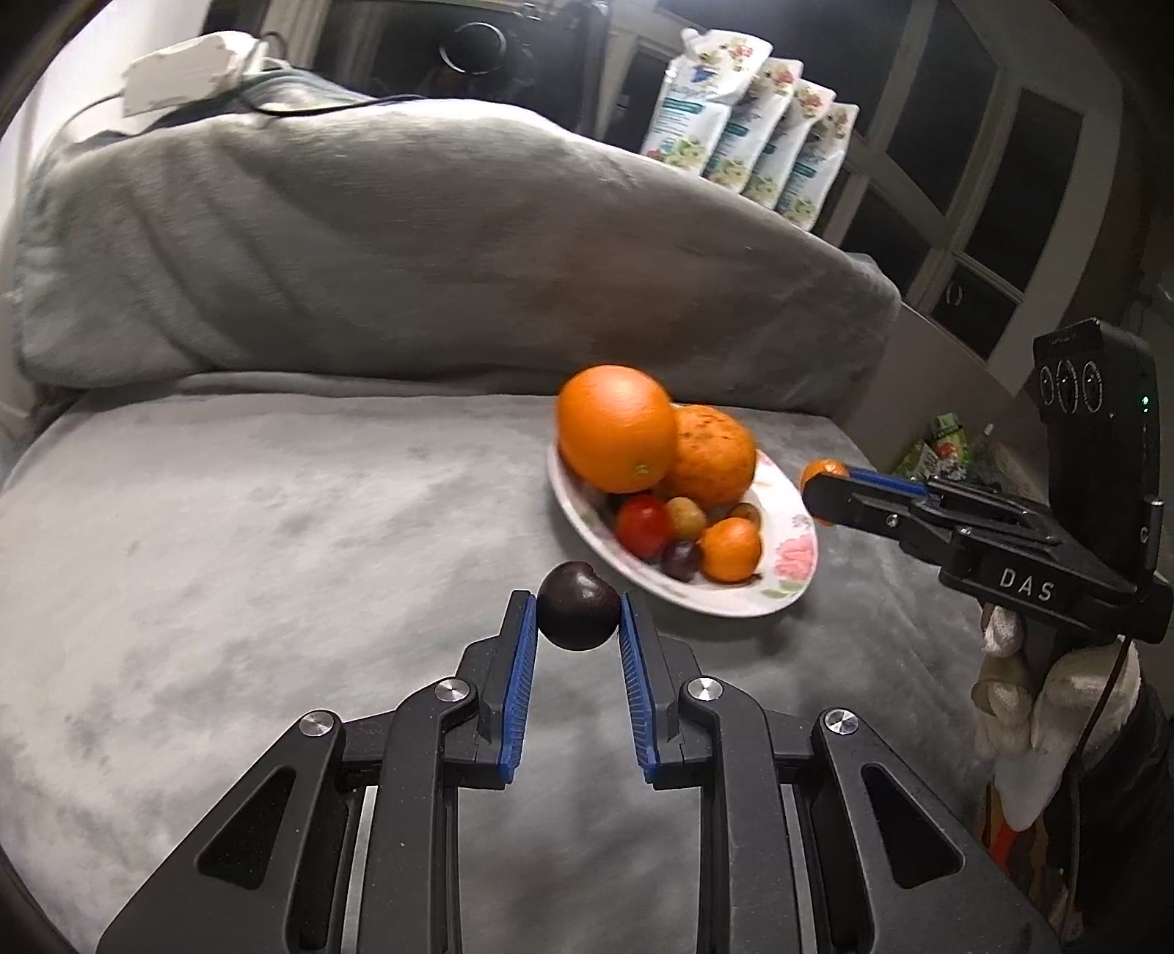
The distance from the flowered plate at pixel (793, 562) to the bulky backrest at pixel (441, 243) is 29 centimetres.
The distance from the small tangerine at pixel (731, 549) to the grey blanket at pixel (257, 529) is 25 centimetres.
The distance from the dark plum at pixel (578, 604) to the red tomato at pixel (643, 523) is 13 centimetres.
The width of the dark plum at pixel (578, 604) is 2 centimetres.
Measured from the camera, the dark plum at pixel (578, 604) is 11 centimetres away.
